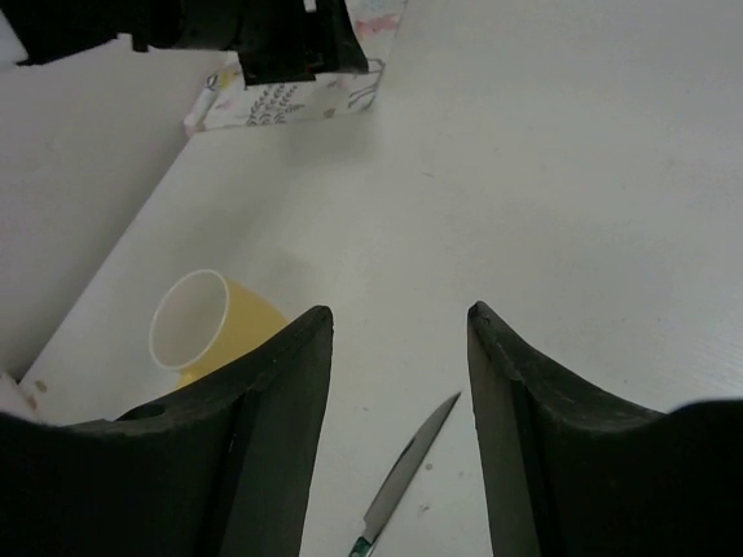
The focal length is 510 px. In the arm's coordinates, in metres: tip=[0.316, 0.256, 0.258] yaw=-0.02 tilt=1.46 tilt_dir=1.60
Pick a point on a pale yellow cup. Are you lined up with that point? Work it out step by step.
Pale yellow cup: at (194, 333)
Where the gripper would land, going straight down: (565, 457)
Offset right in the image ≈ -0.270 m
Offset up in the image ≈ 0.108 m
Image right, in the arm's axes = (cos(yaw), sin(yaw)) = (cos(-0.02), sin(-0.02)) = (1.000, -0.020)
Image up, in the arm's axes = (-sin(yaw), cos(yaw)) = (0.020, 1.000)
Move = offset right × image right + offset up × image up = -0.270 × (1.000, -0.020) + 0.108 × (0.020, 1.000) = (-0.268, 0.113) m
New position = tip + move = (0.316, 0.256) + (-0.268, 0.113) = (0.048, 0.369) m
Length of the move = √((-0.268)² + 0.113²) = 0.291 m
Lined up (within 0.02 m)? 0.291 ≥ 0.02, so no
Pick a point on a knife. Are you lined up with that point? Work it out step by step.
Knife: at (407, 465)
Where the gripper would land, going straight down: (565, 457)
Offset right in the image ≈ -0.113 m
Offset up in the image ≈ 0.005 m
Image right, in the arm's axes = (cos(yaw), sin(yaw)) = (cos(-0.02), sin(-0.02)) = (1.000, -0.020)
Image up, in the arm's axes = (-sin(yaw), cos(yaw)) = (0.020, 1.000)
Move = offset right × image right + offset up × image up = -0.113 × (1.000, -0.020) + 0.005 × (0.020, 1.000) = (-0.113, 0.007) m
New position = tip + move = (0.316, 0.256) + (-0.113, 0.007) = (0.203, 0.263) m
Length of the move = √((-0.113)² + 0.007²) = 0.113 m
Lined up (within 0.02 m)? 0.113 ≥ 0.02, so no
